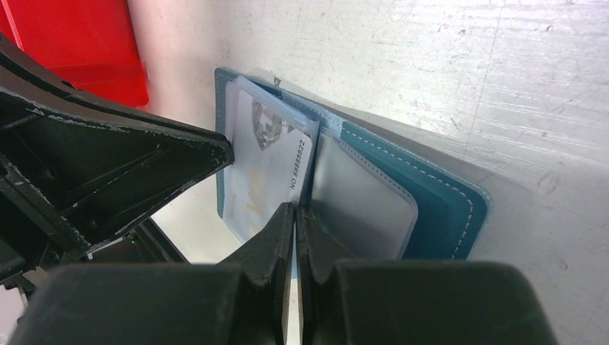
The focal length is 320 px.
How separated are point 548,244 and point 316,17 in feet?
0.356

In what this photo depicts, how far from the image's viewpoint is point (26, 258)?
123 mm

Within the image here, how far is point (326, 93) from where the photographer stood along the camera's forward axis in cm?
13.2

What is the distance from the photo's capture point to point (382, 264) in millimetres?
34

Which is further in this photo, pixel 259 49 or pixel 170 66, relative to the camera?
pixel 170 66

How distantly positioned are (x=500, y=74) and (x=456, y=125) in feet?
0.060

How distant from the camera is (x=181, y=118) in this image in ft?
0.809

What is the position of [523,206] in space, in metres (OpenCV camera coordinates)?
(0.063, 0.010, 0.092)

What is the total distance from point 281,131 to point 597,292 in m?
0.116

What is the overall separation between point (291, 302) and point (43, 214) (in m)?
0.111

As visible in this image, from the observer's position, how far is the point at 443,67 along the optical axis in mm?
96

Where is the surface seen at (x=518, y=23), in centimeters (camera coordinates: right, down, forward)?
(5.4, -3.7, 8.0)

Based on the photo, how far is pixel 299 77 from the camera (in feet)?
0.462

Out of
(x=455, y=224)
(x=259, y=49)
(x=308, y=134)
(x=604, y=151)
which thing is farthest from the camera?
(x=259, y=49)

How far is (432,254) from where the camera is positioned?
112 millimetres

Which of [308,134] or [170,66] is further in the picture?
[170,66]

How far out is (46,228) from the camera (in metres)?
0.130
